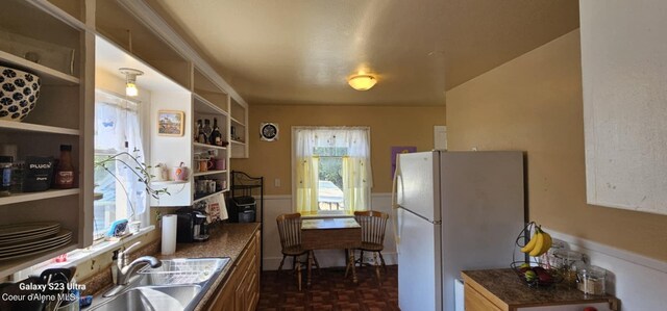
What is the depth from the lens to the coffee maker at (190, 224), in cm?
232.0
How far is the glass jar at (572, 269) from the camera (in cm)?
171.4
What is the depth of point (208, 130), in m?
2.623
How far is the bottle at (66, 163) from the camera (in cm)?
98.9
